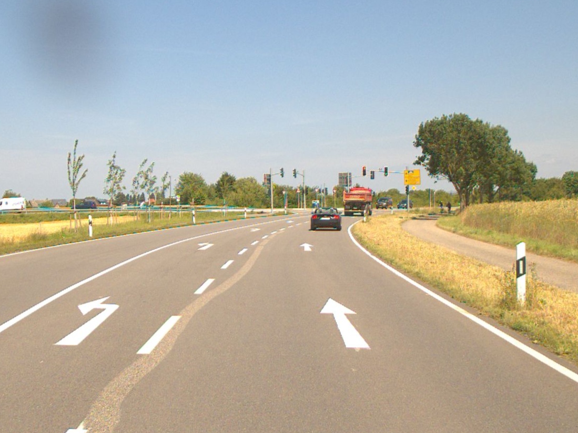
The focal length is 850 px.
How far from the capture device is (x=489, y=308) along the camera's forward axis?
488 inches

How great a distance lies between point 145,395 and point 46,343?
2.78 metres

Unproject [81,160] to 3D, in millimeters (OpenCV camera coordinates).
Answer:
(-14937, -3873, 60050)

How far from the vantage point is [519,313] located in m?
11.6

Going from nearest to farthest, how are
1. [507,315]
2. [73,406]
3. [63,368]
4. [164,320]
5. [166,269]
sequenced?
[73,406] → [63,368] → [164,320] → [507,315] → [166,269]

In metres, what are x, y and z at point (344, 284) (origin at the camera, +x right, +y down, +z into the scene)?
(1.04, 1.22, 16.10)

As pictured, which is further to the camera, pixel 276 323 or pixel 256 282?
pixel 256 282

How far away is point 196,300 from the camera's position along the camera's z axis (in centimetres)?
1315

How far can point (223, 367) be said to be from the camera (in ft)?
25.5

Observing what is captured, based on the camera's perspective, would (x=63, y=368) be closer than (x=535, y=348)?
Yes

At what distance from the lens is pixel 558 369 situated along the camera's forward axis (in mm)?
8019

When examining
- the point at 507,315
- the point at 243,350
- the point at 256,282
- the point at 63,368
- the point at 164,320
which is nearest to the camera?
the point at 63,368

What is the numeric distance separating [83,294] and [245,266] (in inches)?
261

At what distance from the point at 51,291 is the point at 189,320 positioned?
441 cm

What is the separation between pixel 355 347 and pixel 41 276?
1008 cm

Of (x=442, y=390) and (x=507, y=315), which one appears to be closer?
(x=442, y=390)

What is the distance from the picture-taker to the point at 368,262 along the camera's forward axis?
22.1 meters

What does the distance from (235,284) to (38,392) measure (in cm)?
924

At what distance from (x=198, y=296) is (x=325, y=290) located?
7.91 feet

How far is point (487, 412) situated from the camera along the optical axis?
6239mm

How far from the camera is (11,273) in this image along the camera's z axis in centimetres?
1791

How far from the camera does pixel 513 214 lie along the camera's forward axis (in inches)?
1585

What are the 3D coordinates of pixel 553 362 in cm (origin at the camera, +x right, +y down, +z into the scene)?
(251, 133, 836)
